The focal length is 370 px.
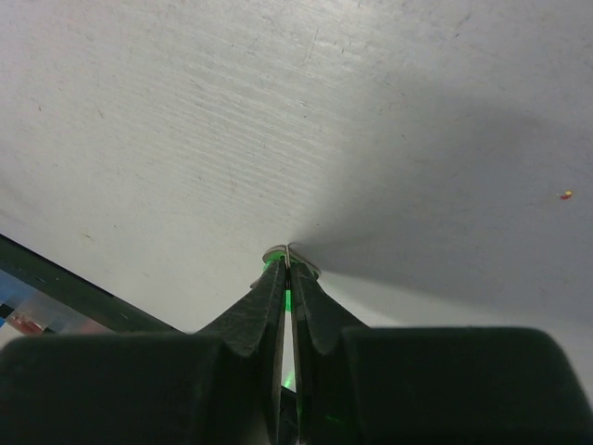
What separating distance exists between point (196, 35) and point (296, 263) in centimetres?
8.2

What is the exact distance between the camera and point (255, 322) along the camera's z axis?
0.083m

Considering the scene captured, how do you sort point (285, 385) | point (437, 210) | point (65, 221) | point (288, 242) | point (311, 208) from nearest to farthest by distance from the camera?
point (437, 210), point (311, 208), point (288, 242), point (65, 221), point (285, 385)

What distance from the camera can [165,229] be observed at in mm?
188

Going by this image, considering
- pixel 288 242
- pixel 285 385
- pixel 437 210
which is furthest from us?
pixel 285 385

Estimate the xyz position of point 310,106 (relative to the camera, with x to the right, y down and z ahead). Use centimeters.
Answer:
(0.4, -3.0, 9.6)

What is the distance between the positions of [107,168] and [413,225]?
137 mm

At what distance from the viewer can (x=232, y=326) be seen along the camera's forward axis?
0.260 ft

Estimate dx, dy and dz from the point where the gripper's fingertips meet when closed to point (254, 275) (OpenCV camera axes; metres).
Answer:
(-0.017, 0.009, 0.034)

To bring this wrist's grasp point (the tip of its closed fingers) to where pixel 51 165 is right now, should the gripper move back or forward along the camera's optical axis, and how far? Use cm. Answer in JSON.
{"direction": "forward", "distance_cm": 4.0}

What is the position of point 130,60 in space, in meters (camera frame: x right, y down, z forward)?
(-0.050, -0.049, 0.111)

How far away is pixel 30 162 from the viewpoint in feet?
0.654

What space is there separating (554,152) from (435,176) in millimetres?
26

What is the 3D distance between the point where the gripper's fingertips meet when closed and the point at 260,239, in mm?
17

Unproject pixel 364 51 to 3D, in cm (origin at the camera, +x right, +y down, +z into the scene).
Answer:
(1.5, -3.7, 7.9)

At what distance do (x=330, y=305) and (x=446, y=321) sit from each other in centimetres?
7.2

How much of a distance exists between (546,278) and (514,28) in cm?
7.3

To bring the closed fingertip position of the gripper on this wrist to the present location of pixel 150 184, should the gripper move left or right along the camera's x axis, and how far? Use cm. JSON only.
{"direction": "left", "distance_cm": 6.1}

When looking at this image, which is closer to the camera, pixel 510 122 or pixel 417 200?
pixel 510 122

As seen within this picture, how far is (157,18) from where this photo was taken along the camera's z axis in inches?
3.76

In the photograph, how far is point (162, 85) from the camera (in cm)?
11.3

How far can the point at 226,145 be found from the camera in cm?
12.1

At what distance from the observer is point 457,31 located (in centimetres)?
6.9

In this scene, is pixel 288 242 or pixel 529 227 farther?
pixel 288 242

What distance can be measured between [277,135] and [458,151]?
0.050 meters

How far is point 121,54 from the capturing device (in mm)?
110

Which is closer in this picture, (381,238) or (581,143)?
(581,143)
